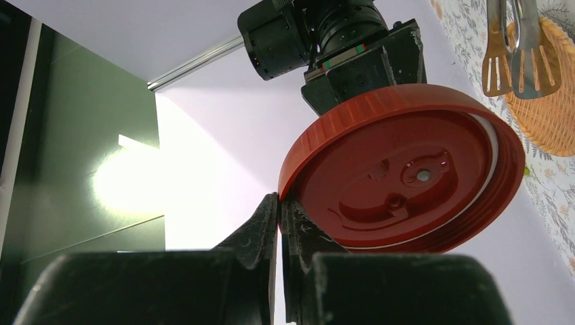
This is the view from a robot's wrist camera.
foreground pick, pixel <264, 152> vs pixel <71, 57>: pixel <264, 152>
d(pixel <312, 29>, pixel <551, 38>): 24.7 centimetres
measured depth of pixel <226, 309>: 3.1 centimetres
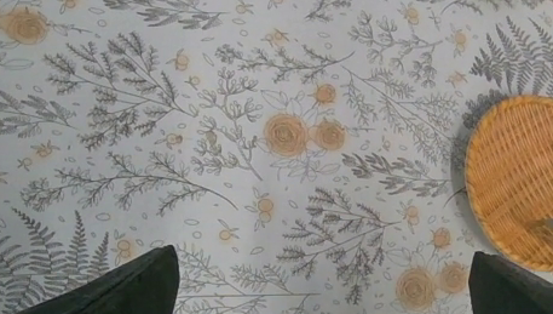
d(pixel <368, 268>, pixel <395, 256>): 2.9 centimetres
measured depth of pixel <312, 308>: 43.3 centimetres
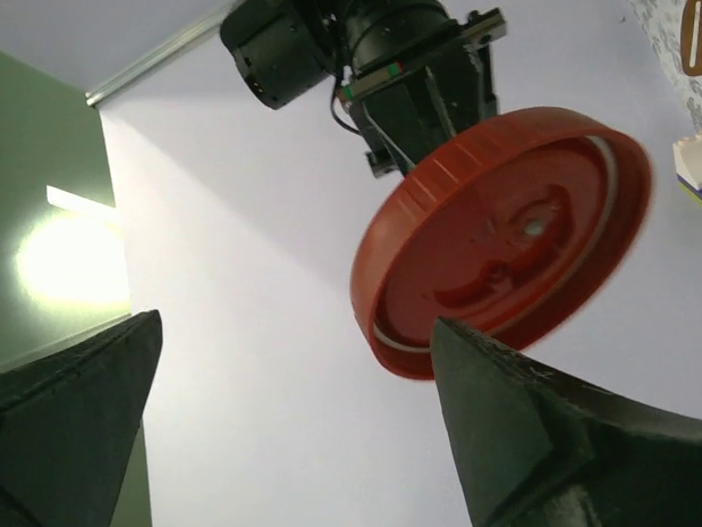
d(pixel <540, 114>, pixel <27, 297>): 161.3 centimetres
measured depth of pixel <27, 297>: 138.2 centimetres
